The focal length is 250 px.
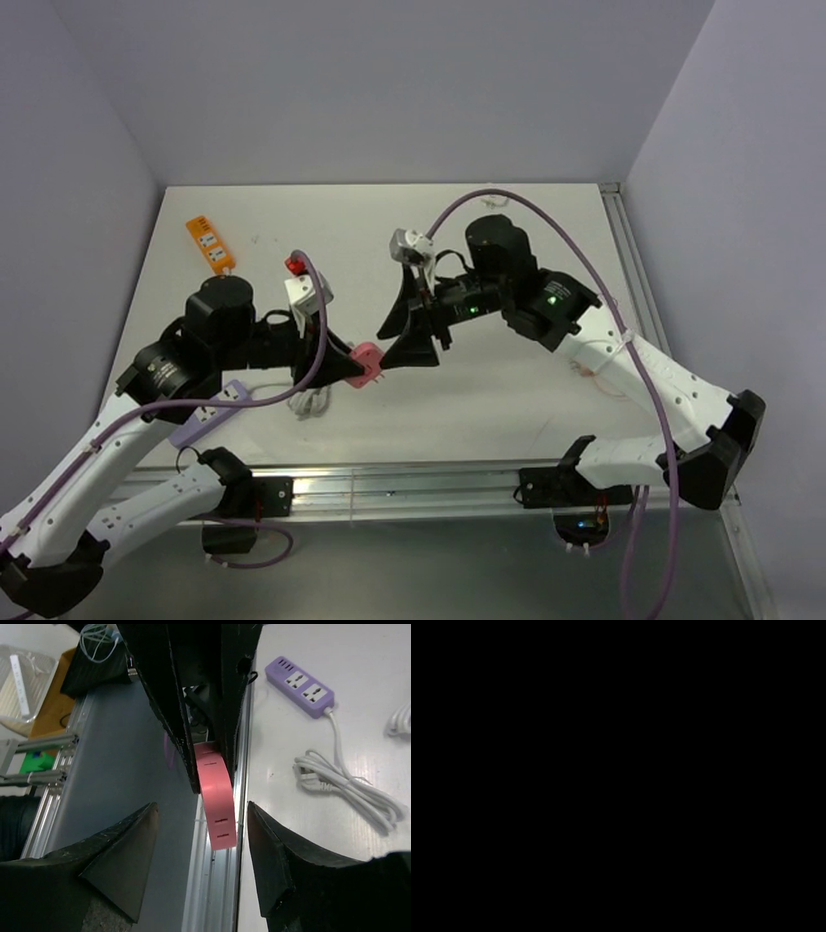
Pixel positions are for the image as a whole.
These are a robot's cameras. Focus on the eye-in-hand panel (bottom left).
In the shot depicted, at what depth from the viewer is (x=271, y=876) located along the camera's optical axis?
8.3cm

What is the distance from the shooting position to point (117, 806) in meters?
0.590

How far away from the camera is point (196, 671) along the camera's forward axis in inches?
5.09

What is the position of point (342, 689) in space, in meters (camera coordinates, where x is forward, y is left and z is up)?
(0.480, -0.253, 0.168)

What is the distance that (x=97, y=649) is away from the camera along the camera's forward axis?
2.713 ft

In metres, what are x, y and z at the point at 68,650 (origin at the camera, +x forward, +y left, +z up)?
(1.172, 0.672, 0.594)

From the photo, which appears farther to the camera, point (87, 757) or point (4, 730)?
point (4, 730)

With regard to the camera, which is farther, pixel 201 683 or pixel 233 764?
pixel 233 764

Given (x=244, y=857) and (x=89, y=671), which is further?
(x=89, y=671)

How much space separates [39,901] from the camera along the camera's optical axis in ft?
0.173

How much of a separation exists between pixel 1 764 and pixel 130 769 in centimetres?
47.8

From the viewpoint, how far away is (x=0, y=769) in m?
0.771

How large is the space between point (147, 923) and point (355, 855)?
37.4cm

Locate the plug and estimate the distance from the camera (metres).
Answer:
(309, 778), 0.410 metres

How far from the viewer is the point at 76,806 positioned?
0.646 meters

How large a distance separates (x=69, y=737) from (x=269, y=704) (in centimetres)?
57.7

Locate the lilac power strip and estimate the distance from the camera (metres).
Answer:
(301,687), 0.483 metres

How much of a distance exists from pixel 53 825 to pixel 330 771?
0.671 m

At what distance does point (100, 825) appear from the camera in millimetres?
590
